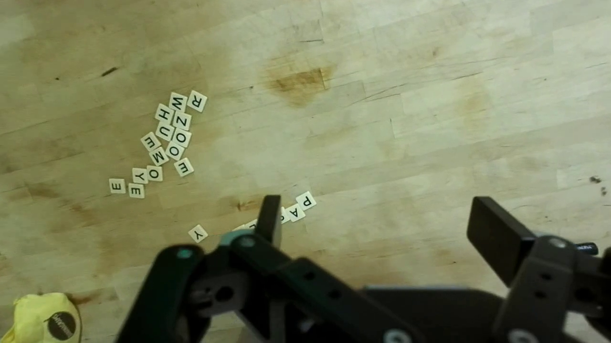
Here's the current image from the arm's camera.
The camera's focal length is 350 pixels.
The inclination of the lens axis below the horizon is 72°.
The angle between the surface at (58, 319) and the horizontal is 65°.
